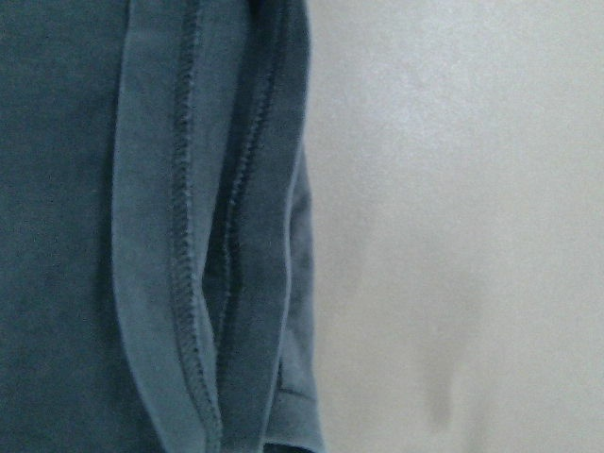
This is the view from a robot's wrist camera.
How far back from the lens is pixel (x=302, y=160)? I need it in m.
That's 0.157 m.
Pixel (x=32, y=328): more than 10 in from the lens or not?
No.
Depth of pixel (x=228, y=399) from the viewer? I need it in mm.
It's 140 mm away.
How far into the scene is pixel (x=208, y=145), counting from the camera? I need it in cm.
The camera is 14.0 cm from pixel (x=208, y=145).
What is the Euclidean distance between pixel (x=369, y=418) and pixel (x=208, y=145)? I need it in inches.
approx 4.5 in
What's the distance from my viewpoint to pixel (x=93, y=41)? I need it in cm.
I'd say 14.1 cm.
